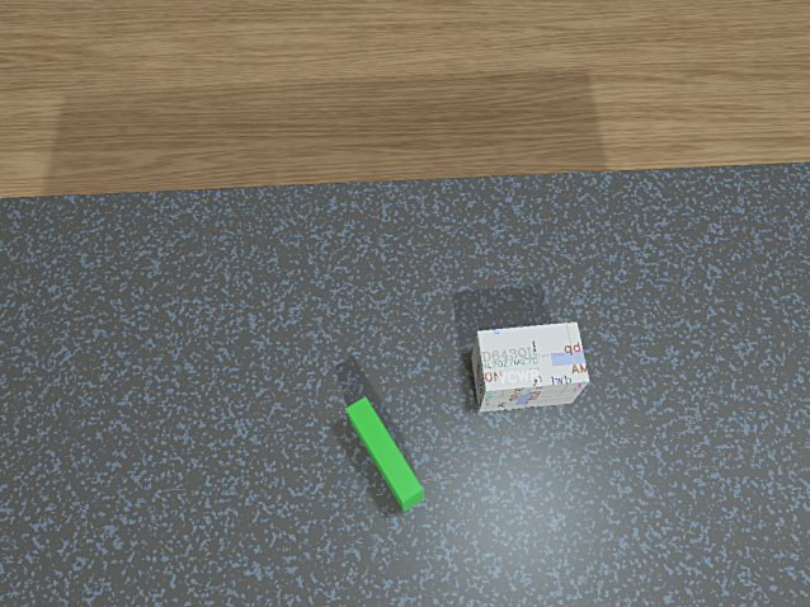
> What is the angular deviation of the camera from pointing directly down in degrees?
24
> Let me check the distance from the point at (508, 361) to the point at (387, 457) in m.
0.104
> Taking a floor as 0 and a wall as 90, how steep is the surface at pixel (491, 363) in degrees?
0
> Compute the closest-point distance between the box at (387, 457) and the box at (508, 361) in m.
0.070
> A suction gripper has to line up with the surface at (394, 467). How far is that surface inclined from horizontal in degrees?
0
